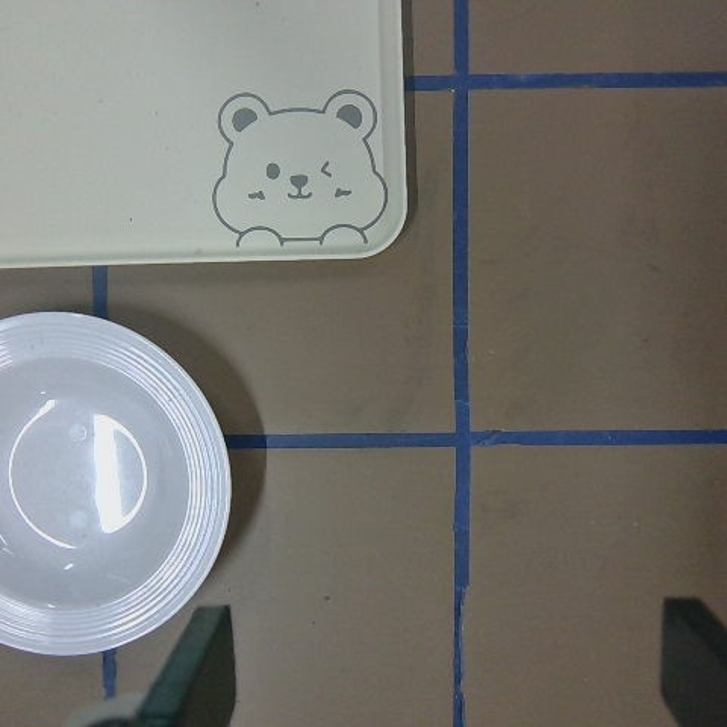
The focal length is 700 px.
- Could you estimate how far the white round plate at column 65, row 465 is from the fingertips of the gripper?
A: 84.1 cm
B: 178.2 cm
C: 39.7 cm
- C
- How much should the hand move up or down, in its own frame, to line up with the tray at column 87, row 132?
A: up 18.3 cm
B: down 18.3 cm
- A
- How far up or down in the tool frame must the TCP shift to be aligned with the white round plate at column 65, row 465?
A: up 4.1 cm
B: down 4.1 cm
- B
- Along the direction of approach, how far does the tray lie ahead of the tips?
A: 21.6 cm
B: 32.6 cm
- B
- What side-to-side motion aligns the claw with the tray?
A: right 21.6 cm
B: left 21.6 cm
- B
